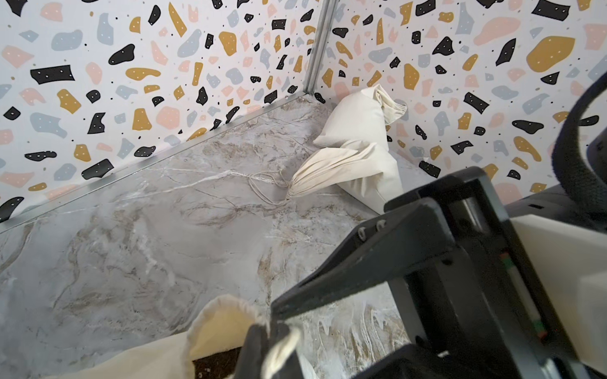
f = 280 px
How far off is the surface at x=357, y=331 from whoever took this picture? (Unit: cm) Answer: Roughly 46.0 cm.
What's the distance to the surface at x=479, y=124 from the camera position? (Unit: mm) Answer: The camera is 714 mm from the surface at x=479, y=124.
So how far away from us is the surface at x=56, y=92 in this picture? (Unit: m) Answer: The depth is 0.377 m.
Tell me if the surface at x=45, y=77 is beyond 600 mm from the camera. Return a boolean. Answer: false
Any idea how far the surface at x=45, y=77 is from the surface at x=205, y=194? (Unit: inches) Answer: It comes to 11.9 in.
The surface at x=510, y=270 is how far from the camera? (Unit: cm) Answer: Close to 11.8 cm.
